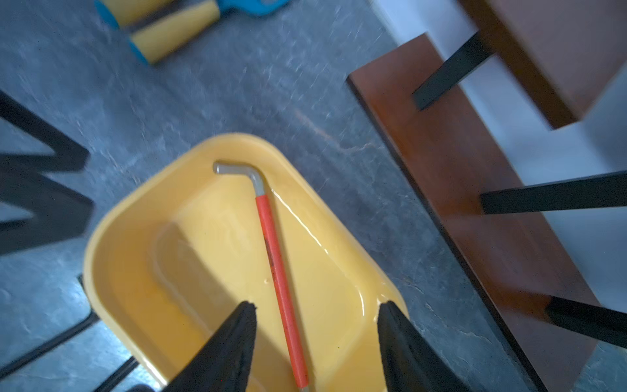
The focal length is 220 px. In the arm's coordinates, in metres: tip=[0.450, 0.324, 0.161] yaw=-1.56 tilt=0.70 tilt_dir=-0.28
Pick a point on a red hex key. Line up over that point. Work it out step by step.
Red hex key: at (274, 257)
Spot straight below the gripper: (284, 273)
Error right in the image ≈ -0.011 m
Error up in the image ≈ 0.014 m
Image right, in the arm's axes = (cos(yaw), sin(yaw)) = (cos(-1.56), sin(-1.56)) = (0.011, -1.000)
Image up, in the arm's axes = (-sin(yaw), cos(yaw)) = (1.000, 0.011)
Move = error right * image right + error up * image up = -0.011 * (0.011, -1.000) + 0.014 * (1.000, 0.011) = (0.014, 0.011) m
New position = tip + move = (0.450, 0.324) + (0.014, 0.011) = (0.464, 0.335) m
Length of the move = sqrt(0.014^2 + 0.011^2) = 0.018 m
Lined up before moving (within 0.02 m)? 0.018 < 0.02, so yes
